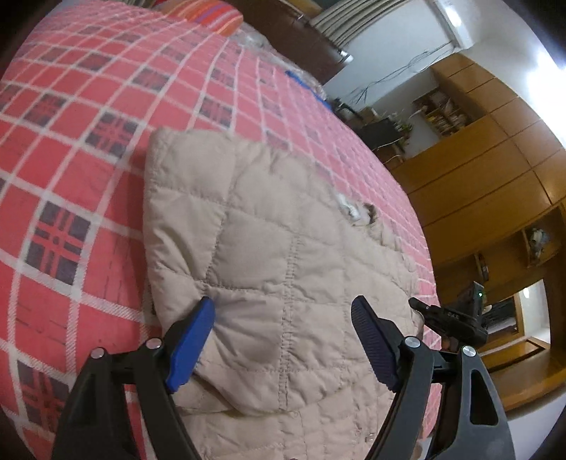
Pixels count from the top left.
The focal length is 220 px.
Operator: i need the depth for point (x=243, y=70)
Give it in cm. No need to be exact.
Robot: Estimated at 31 centimeters.
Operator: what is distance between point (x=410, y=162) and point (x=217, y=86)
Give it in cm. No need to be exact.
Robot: Close to 210 centimeters.
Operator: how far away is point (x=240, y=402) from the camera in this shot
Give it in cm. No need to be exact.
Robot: It's about 9 centimeters away.
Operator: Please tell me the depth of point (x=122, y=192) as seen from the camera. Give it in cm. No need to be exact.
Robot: 11 centimeters from the camera.
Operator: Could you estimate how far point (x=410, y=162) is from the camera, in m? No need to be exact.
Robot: Roughly 1.76 meters.
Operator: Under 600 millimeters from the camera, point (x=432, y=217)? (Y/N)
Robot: N
